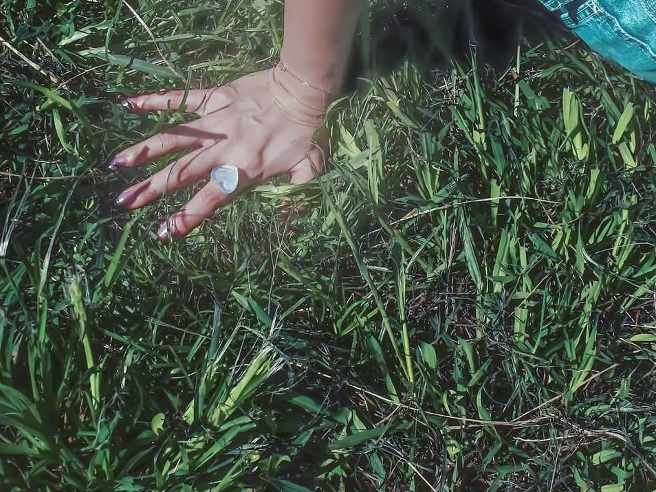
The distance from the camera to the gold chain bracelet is 875 mm.
